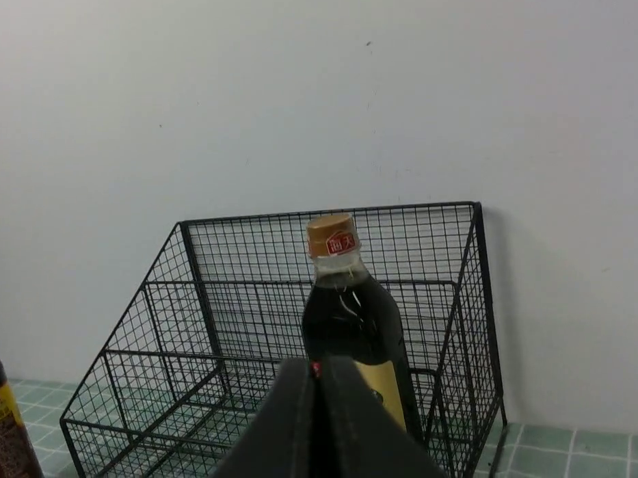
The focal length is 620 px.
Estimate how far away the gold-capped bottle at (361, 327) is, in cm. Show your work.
Real size ≈ 6.8 cm
Edge pixels: (303, 338), (400, 320)
Size in the image = √((400 − 303)² + (338 − 320)²) = 99 px
Distance = focal length × real size / size in the image = 620 × 6.8 / 99 = 42.6 cm
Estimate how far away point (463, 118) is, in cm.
57.2
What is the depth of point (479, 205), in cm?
58.5
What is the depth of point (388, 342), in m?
0.417
